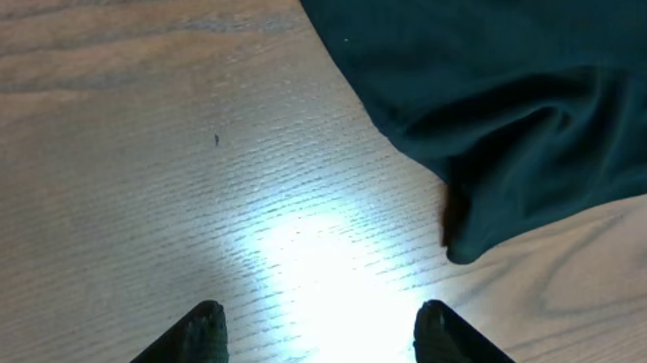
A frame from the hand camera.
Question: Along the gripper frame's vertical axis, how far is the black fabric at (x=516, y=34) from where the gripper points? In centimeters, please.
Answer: Move 3.1 centimeters up.

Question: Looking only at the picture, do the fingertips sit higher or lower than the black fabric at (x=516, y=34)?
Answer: In the picture, the fingertips appear lower than the black fabric at (x=516, y=34).

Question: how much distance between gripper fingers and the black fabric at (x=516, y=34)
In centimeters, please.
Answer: It measures 21.6 centimeters.

